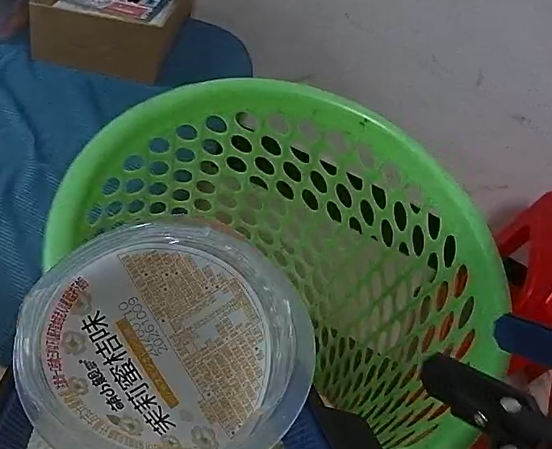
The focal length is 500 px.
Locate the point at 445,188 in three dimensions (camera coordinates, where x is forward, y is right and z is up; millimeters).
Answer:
(328, 118, 25)

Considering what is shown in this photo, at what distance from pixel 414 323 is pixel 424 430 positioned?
0.111m

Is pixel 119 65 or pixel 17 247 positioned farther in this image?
pixel 119 65

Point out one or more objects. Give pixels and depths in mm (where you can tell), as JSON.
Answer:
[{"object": "green basket", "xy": [461, 259], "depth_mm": 317}, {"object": "cardboard box", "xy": [114, 25], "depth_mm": 636}, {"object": "clear round plastic container", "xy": [164, 352]}]

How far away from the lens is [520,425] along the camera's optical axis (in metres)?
0.137

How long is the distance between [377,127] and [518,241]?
0.588 metres

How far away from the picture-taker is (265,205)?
405 millimetres

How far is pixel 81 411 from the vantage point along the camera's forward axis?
0.091 metres

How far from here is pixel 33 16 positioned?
24.30 inches

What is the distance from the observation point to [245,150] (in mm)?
363

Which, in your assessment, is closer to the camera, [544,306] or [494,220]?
[544,306]

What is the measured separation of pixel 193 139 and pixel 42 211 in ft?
1.008

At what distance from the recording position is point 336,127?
0.349 meters

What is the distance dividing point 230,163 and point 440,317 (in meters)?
0.187

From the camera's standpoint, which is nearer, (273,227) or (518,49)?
(273,227)

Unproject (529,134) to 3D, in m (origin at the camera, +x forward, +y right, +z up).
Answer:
(0.843, 0.487, 0.167)

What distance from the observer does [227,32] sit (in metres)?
0.853

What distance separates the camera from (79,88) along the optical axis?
2.185 ft
